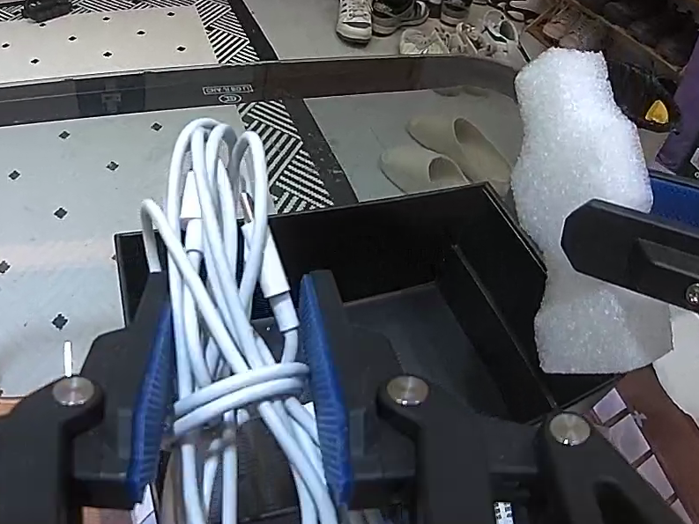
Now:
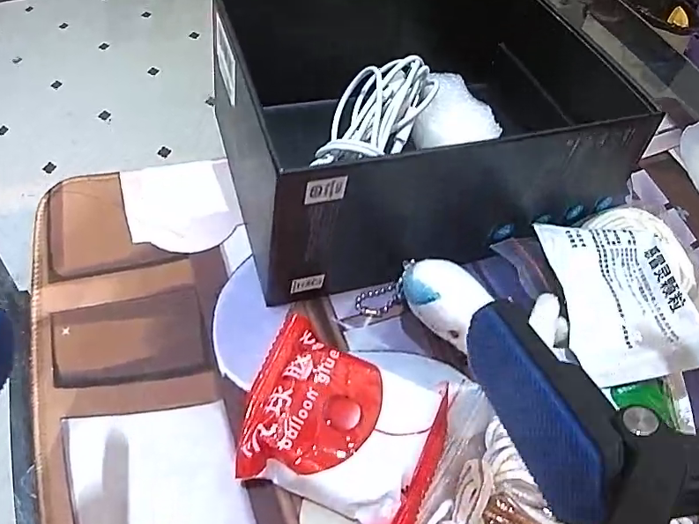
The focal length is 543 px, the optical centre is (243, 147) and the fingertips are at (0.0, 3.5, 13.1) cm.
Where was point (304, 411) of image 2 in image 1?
out of view
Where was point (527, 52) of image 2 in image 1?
[482, 260]
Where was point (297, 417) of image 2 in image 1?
out of view
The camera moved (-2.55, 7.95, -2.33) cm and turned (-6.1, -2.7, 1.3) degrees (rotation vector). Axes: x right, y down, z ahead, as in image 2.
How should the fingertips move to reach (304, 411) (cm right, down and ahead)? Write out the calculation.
Match in image 1: out of view, so can't triangulate
Depth ≈ 14.8 cm
Right of the camera ≈ 1.8 cm
Down from the camera ≈ 7.9 cm
From the fingertips = (right, down, depth) − fingertips = (1.8, 7.9, 14.8) − (0.0, 3.5, 13.1) = (1.8, 4.4, 1.7) cm
Between the fingers? no
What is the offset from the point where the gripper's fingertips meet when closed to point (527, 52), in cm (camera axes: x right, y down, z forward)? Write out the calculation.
Match in image 1: (482, 260)
Lens distortion: too large to triangulate
Depth ≈ 26.3 cm
Right of the camera ≈ 15.5 cm
Down from the camera ≈ -5.2 cm
From the fingertips = (right, down, depth) − fingertips = (15.5, -5.2, 26.3) − (0.0, 3.5, 13.1) = (15.5, -8.7, 13.2) cm
Between the fingers? no
